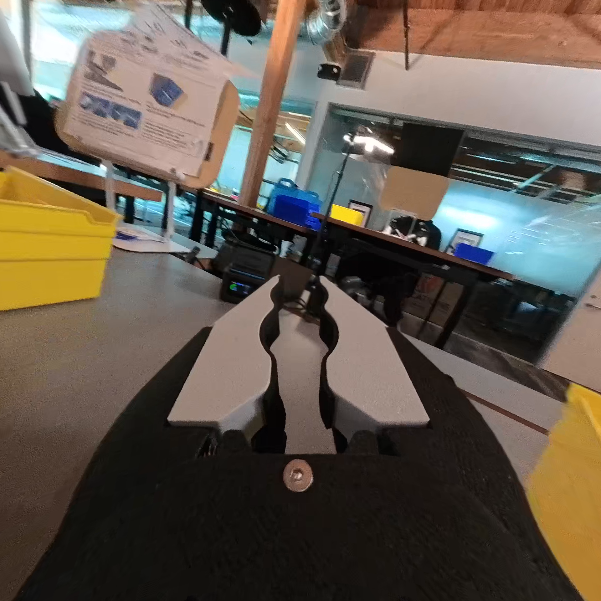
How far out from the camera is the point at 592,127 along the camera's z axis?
8.579 ft

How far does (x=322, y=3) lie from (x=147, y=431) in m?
3.539

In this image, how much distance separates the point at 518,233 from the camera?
3060mm

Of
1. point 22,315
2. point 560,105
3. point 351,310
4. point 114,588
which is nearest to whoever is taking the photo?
point 114,588

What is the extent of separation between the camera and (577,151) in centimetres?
275.5

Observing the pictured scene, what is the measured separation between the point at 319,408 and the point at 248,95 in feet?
18.572

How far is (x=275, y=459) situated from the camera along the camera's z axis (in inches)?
2.07

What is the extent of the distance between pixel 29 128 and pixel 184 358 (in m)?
1.419

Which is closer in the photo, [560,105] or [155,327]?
[155,327]

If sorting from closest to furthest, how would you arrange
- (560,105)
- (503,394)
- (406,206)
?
(503,394)
(406,206)
(560,105)

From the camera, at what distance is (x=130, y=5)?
3.893 meters

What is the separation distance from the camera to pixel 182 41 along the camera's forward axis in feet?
2.037

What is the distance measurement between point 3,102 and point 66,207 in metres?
0.114

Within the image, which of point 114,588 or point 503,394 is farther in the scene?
point 503,394

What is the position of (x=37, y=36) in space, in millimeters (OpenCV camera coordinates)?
(-4314, -4319, 4130)

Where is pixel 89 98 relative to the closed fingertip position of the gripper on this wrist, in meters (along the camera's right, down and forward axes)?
(-0.428, -0.396, 0.358)

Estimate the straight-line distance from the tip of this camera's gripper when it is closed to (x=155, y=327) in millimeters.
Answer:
212

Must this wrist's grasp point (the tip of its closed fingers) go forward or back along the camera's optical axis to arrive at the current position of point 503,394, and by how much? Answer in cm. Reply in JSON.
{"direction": "forward", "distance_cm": 25.7}

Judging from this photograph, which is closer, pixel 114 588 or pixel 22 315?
pixel 114 588

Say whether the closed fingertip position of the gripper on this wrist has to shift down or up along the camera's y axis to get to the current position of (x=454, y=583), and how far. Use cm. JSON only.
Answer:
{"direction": "down", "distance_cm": 5.6}

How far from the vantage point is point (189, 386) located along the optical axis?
0.239 feet

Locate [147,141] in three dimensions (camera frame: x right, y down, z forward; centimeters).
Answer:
(-31.6, -32.6, 51.9)

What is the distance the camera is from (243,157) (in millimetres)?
4166

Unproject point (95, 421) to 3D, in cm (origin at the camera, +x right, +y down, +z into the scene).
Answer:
(-13.4, 7.9, 16.5)

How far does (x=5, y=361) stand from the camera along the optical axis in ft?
0.607

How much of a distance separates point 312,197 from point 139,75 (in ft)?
6.098

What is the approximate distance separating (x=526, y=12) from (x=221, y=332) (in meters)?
4.545
